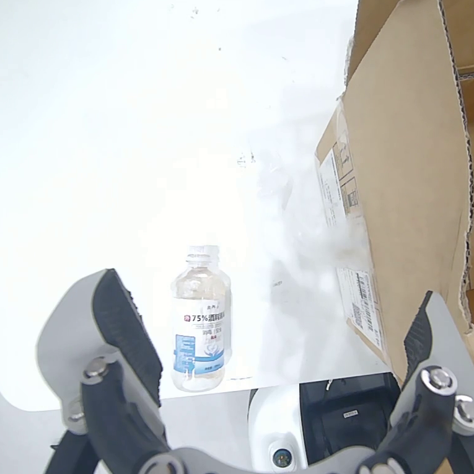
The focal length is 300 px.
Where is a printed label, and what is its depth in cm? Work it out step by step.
Position in the image: (199, 321)
Opposite edges: (199, 300), (199, 373)
Span in pixels = 373 - 300 = 73 px
True span ≈ 8.9 cm
Depth = focal length × true span / span in pixels = 300 × 8.9 / 73 = 36.6 cm
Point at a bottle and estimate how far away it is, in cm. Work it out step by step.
Position in the image: (199, 289)
Opposite edges: (199, 246), (199, 391)
Span in pixels = 391 - 246 = 145 px
True span ≈ 17.7 cm
Depth = focal length × true span / span in pixels = 300 × 17.7 / 145 = 36.6 cm
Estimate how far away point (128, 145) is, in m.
0.373
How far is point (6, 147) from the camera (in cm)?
36.4
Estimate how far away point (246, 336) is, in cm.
41.6
